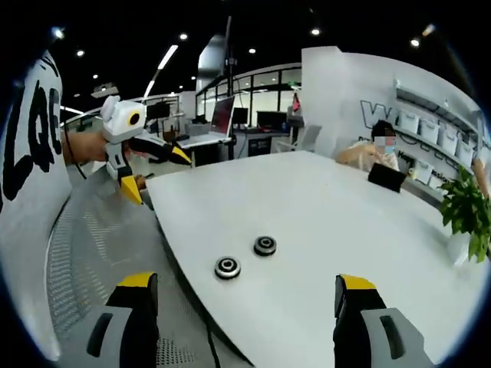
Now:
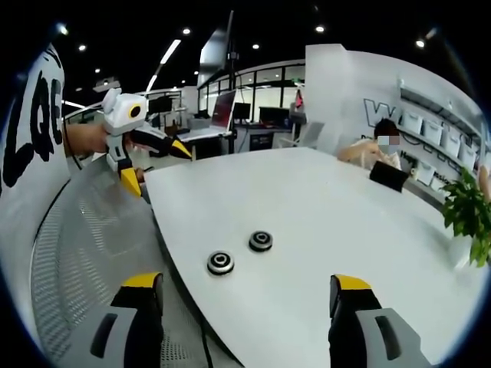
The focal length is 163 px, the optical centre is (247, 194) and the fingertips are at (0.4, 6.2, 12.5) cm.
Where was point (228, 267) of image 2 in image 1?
[235, 272]
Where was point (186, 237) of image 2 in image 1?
[191, 243]
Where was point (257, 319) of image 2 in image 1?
[265, 321]
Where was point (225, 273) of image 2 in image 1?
[233, 277]
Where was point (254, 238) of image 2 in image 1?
[258, 243]
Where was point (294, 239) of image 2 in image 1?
[296, 243]
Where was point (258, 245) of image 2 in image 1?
[263, 250]
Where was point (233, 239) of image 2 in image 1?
[237, 245]
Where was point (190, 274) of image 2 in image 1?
[198, 280]
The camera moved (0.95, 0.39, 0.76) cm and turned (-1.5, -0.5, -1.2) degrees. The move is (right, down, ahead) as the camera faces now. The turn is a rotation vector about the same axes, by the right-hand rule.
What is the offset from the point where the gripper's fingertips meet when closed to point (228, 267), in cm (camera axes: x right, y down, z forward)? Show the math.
In image 1: (235, 272)
Lens distortion: small
With the camera's turn undone = (235, 272) rotated by (1.5, 0.5, 1.2) degrees = (235, 267)
Shift in x = 235 - 228 = 7 px, too small to triangulate
Estimated depth ≈ 22.8 cm
Right of the camera ≈ -2.8 cm
Down from the camera ≈ 11.0 cm
Offset = (right, down, depth) - fingertips = (-2.8, 11.0, 22.8) - (0.4, 6.2, 12.5) = (-3.2, 4.8, 10.3) cm
Between the fingers? no
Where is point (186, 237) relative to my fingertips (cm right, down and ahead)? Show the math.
In image 1: (191, 243)
Lens distortion: small
With the camera's turn undone = (191, 243) rotated by (1.5, 0.5, 1.2) degrees = (192, 237)
Shift in x = 192 - 186 = 6 px, too small to triangulate
Estimated depth ≈ 29.6 cm
Right of the camera ≈ -12.0 cm
Down from the camera ≈ 8.3 cm
Offset = (right, down, depth) - fingertips = (-12.0, 8.3, 29.6) - (0.4, 6.2, 12.5) = (-12.4, 2.1, 17.1) cm
Between the fingers? no
